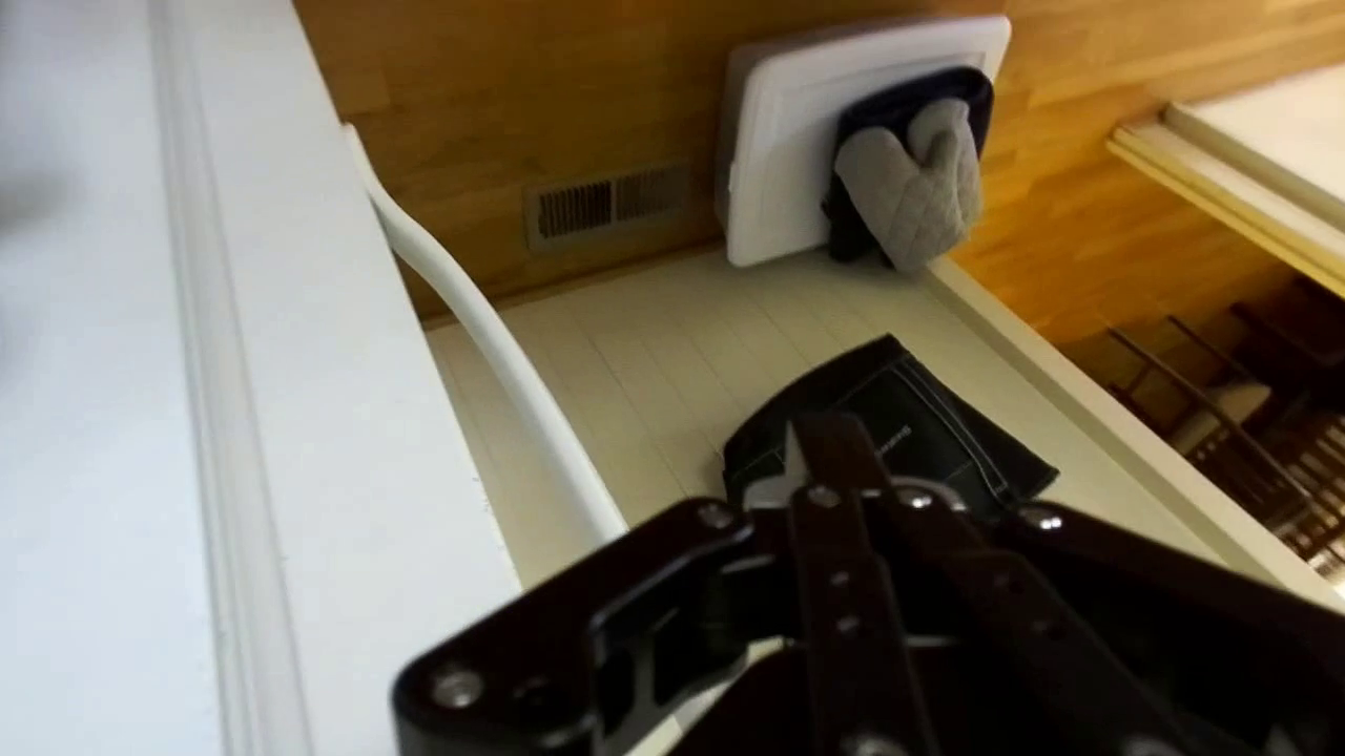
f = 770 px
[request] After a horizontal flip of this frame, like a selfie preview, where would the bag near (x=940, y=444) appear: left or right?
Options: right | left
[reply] left
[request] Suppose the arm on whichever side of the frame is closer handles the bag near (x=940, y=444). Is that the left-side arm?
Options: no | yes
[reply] no
